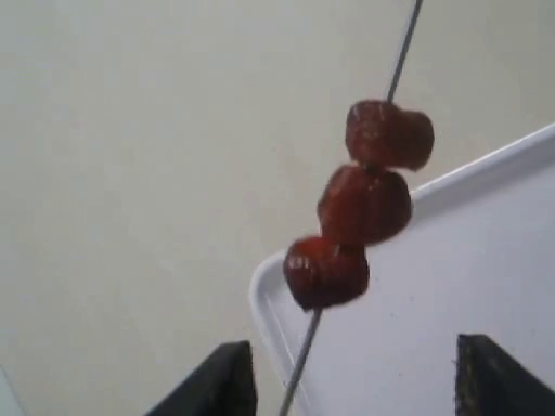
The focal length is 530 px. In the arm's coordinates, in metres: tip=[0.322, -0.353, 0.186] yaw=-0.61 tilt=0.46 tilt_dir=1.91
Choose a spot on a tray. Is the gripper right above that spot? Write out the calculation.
Tray: pixel (542, 324)
Where the gripper would land: (478, 261)
Offset right in the picture ≈ 0.035 m
Offset up in the picture ≈ -0.033 m
Picture right, in the arm's axes = (cos(yaw), sin(yaw)) = (cos(-0.61), sin(-0.61)) = (0.820, -0.573)
Picture up, in the arm's axes = (-sin(yaw), cos(yaw)) = (0.573, 0.820)
Move = offset right × picture right + offset up × picture up = 0.035 × (0.820, -0.573) + (-0.033) × (0.573, 0.820) = (0.010, -0.047) m
New position = tip + move = (0.322, -0.353) + (0.010, -0.047) = (0.332, -0.400) m
Length of the move = √(0.010² + (-0.047)²) = 0.048 m
Lined up (within 0.02 m)? 0.048 ≥ 0.02, so no
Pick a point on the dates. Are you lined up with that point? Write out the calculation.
Dates: pixel (364, 200)
Where the gripper would land: (478, 261)
Offset right in the picture ≈ -0.012 m
Offset up in the picture ≈ 0.038 m
Picture right, in the arm's axes = (cos(yaw), sin(yaw)) = (cos(-0.61), sin(-0.61)) = (0.820, -0.573)
Picture up, in the arm's axes = (-sin(yaw), cos(yaw)) = (0.573, 0.820)
Move = offset right × picture right + offset up × picture up = -0.012 × (0.820, -0.573) + 0.038 × (0.573, 0.820) = (0.012, 0.038) m
New position = tip + move = (0.322, -0.353) + (0.012, 0.038) = (0.334, -0.315) m
Length of the move = √(0.012² + 0.038²) = 0.040 m
Lined up (within 0.02 m)? 0.040 ≥ 0.02, so no
